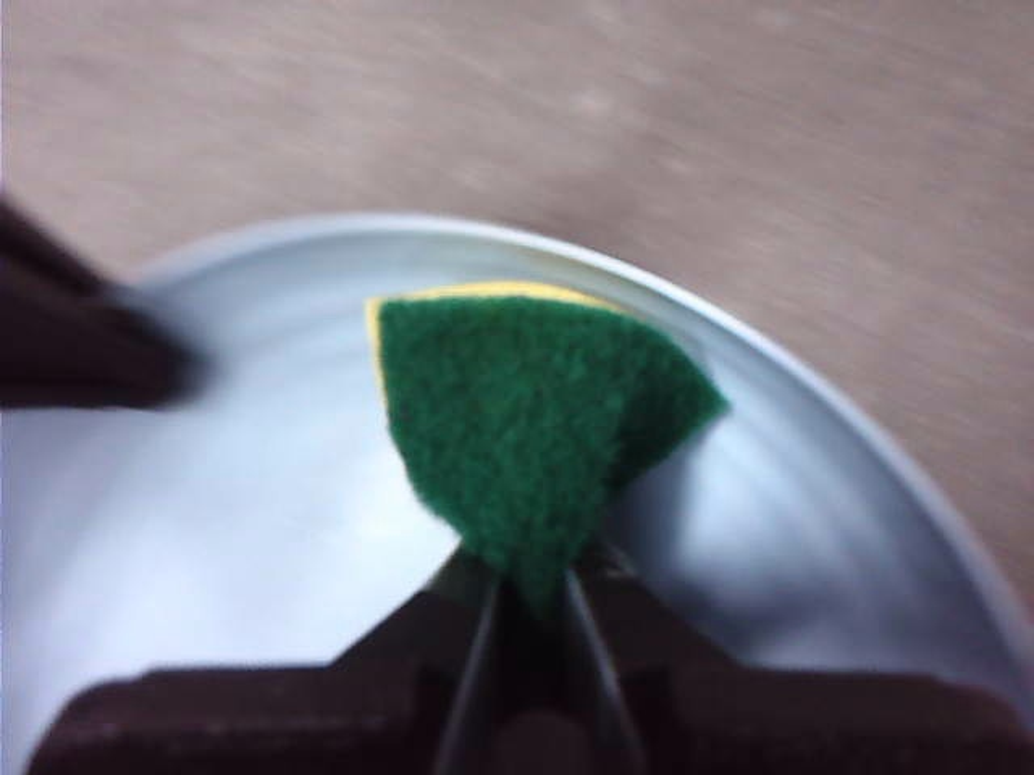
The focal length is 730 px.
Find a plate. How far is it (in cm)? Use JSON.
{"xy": [243, 525], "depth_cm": 17.6}
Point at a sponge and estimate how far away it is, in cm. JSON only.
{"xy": [533, 396], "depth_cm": 11.0}
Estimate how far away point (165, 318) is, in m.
0.165
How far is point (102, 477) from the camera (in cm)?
17.6
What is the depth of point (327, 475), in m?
0.176
